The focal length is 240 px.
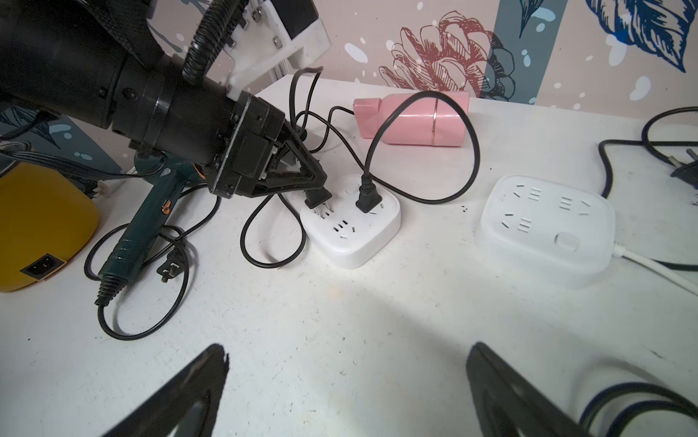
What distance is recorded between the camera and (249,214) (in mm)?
347

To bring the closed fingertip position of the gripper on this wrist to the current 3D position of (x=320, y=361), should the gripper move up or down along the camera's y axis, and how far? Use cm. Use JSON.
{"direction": "down", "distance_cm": 6.7}

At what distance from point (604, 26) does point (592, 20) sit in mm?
17

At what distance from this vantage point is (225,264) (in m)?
0.30

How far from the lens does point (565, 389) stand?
0.17 m

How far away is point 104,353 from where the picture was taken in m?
0.25

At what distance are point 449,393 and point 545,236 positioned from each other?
0.15m

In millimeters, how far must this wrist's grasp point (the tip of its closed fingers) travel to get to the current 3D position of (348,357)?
131

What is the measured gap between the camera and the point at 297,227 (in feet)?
1.04

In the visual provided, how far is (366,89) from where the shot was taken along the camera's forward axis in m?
0.54

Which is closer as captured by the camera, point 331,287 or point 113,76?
point 113,76

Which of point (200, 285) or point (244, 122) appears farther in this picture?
point (200, 285)

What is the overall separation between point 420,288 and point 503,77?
39.3 centimetres

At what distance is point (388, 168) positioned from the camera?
355mm

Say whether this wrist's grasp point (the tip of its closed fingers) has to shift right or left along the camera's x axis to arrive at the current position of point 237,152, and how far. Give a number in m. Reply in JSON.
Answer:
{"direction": "left", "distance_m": 0.070}

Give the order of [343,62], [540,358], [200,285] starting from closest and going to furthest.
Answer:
[540,358] < [200,285] < [343,62]

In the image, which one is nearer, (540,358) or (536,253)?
(540,358)

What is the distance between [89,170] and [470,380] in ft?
2.31

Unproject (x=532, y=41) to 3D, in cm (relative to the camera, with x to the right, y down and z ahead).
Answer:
(28.4, -24.8, 37.3)

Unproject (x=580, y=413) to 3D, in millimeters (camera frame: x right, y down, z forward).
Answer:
(156, 123, 164)

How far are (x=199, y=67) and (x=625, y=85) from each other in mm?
523

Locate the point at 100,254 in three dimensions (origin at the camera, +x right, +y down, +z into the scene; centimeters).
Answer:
(-35.4, 5.1, 35.0)

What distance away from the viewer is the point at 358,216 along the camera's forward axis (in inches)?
10.52

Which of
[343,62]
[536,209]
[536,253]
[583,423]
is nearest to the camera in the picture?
[583,423]

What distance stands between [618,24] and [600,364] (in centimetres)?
39.5

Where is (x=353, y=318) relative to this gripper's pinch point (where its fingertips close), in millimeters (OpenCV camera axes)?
(6, 39, 135)

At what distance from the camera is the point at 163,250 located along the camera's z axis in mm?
321
